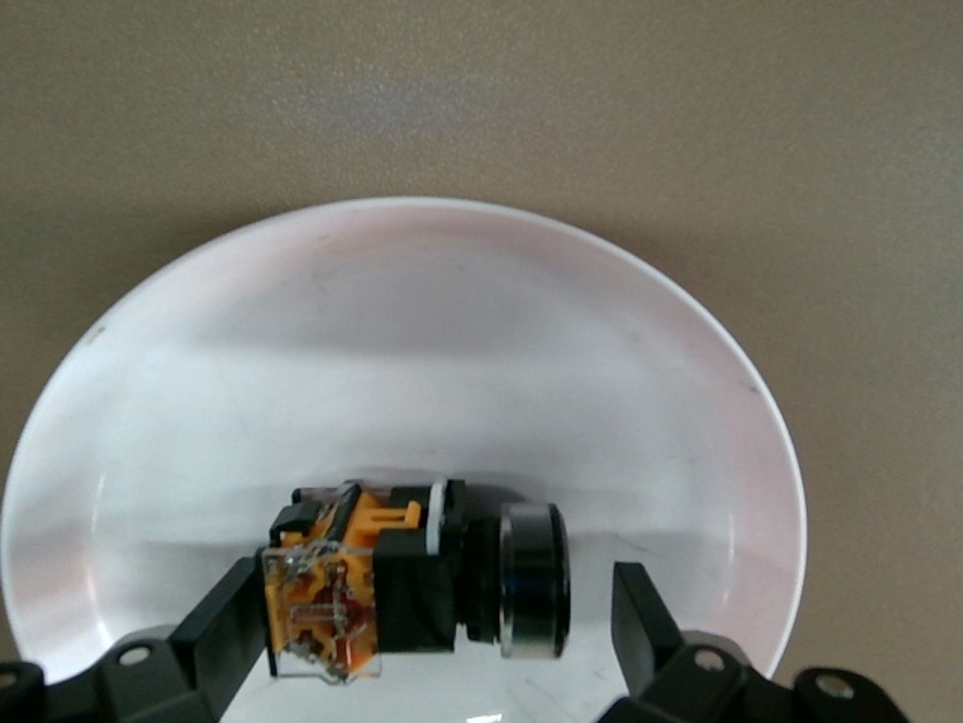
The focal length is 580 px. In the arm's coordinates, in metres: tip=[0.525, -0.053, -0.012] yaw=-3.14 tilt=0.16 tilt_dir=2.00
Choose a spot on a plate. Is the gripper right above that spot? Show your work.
Plate: at (385, 339)
Spot straight below the gripper: (446, 576)
Gap right in the picture: about -0.012 m
Gap up in the picture: about 0.071 m
Picture right, in the arm's axes = (cos(yaw), sin(yaw)) = (cos(-3.14), sin(-3.14)) = (-1.000, -0.002)
Picture up, in the arm's axes = (-sin(yaw), cos(yaw)) = (0.002, -1.000)
Move = gap right * picture right + gap up * picture up = -0.012 * (-1.000, -0.002) + 0.071 * (0.002, -1.000) = (0.012, -0.071) m
Goal = tip + move = (0.525, -0.053) + (0.012, -0.071) = (0.537, -0.124) m
Distance to move = sqrt(0.012^2 + (-0.071)^2) = 0.072 m
Lined up (within 0.02 m)? 0.072 >= 0.02, so no
